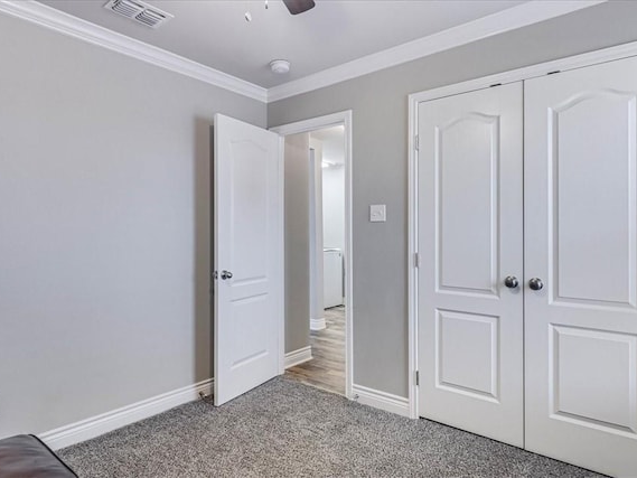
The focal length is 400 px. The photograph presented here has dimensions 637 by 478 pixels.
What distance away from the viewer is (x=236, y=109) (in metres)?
3.26

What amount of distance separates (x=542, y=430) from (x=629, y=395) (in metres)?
0.46

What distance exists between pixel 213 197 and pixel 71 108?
111 cm

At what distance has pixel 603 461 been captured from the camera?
2.04 meters

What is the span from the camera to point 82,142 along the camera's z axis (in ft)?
7.59

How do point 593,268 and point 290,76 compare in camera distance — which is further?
point 290,76

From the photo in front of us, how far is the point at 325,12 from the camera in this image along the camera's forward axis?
7.34 ft

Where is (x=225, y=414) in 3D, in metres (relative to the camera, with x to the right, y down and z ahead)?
(-0.63, 1.19, 2.68)

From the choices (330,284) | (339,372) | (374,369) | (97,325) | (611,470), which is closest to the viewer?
(611,470)

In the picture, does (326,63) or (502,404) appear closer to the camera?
(502,404)

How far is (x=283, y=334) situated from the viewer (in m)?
3.52

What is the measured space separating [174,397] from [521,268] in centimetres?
243

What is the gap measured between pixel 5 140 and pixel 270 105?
2.03 m

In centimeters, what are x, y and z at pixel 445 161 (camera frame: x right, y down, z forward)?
(79, -49, 253)

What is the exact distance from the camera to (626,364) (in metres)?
1.99

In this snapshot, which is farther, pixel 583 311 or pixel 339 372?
pixel 339 372

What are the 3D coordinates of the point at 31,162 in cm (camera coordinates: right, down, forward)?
(-156, -41, 211)

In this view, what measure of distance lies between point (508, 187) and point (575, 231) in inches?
16.0

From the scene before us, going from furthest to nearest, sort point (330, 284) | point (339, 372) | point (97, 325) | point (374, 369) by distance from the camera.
point (330, 284) → point (339, 372) → point (374, 369) → point (97, 325)

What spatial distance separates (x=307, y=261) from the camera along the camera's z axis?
12.9 ft

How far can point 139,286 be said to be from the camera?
8.51 feet

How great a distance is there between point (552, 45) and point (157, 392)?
126 inches

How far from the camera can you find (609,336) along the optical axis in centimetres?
203
